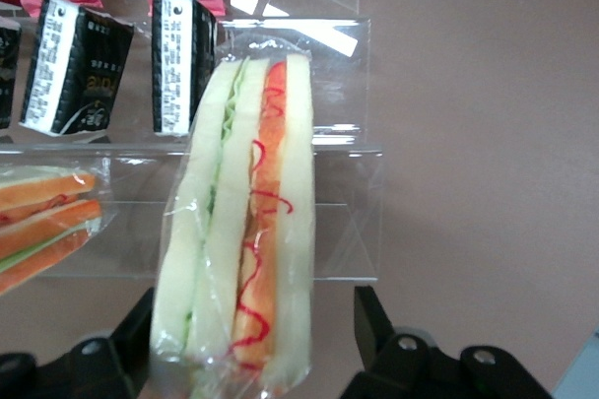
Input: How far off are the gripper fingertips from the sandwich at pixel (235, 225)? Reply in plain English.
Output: The gap between the jaw tips and the sandwich at pixel (235, 225) is about 0.038 m.
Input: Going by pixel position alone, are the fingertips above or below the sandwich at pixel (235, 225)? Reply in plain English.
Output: The fingertips appear below the sandwich at pixel (235, 225) in the picture.
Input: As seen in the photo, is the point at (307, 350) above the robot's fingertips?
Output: No.
